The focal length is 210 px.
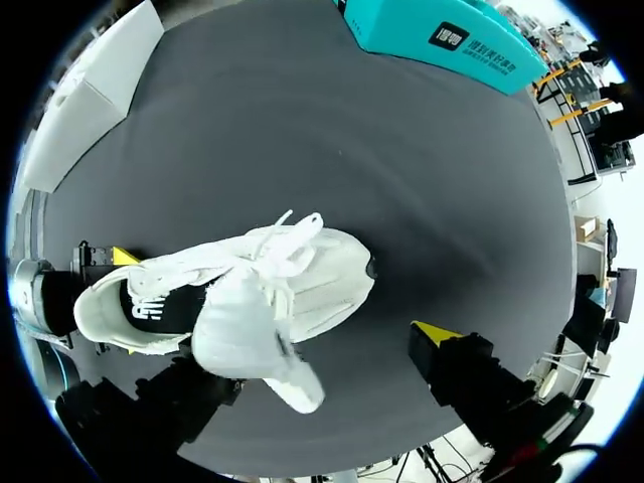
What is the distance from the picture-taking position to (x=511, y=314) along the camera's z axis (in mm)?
263

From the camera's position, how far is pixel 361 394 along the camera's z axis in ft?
0.717

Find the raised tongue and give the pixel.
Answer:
[247, 331]

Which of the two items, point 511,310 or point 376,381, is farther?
point 511,310

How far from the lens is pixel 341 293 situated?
0.159m

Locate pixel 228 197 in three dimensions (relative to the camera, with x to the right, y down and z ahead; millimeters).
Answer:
(-112, -51, 194)

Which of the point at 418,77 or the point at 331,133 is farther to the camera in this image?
the point at 418,77

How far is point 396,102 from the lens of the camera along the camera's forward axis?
0.223 metres

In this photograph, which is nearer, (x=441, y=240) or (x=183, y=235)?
(x=183, y=235)

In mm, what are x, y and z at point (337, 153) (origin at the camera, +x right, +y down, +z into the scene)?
(0, -101, 211)

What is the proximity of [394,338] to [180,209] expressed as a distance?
0.285m

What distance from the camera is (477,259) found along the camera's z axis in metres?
0.244

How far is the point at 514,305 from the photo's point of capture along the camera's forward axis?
0.864 feet

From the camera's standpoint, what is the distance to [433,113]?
232 millimetres

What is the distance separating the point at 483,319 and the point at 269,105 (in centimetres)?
40.9

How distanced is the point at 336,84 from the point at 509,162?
0.320 m

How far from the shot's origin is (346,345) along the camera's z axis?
215 millimetres

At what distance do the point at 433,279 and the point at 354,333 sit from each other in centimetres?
11.1
